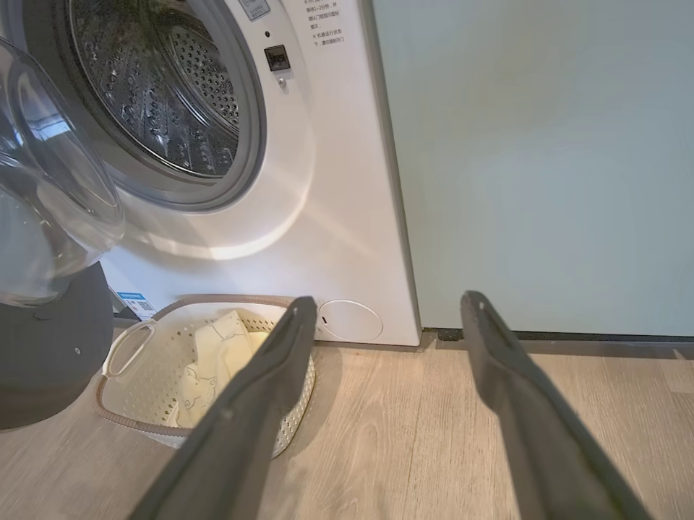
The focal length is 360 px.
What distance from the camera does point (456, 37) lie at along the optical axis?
29.2 centimetres

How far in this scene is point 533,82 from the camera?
297 mm

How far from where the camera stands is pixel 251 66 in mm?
379

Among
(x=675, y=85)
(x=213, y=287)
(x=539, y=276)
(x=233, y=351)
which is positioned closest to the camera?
(x=675, y=85)

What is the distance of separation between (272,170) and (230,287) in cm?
24.9

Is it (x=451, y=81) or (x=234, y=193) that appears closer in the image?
(x=451, y=81)

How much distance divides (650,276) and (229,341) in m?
0.595

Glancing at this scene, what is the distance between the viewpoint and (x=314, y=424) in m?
0.565

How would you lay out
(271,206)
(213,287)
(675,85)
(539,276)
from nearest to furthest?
(675,85)
(539,276)
(271,206)
(213,287)

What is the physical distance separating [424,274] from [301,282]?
0.192m

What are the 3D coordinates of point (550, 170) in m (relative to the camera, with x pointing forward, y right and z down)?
(0.343, 0.210, -0.093)

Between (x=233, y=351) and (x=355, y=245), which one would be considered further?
(x=233, y=351)

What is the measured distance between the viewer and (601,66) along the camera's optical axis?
0.898 ft

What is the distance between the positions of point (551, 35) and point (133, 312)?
89.1 cm

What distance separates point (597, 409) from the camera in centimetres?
47.6

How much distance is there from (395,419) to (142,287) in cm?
52.0

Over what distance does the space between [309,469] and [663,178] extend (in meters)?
0.571

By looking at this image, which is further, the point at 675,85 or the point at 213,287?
the point at 213,287

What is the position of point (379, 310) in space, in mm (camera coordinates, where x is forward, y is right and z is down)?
(560, 52, 80)

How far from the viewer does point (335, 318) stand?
601 mm

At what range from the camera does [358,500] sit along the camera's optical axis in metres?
0.466

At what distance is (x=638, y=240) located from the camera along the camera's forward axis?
366 millimetres

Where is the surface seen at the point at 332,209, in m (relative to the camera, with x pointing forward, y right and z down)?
(0.451, -0.018, -0.063)
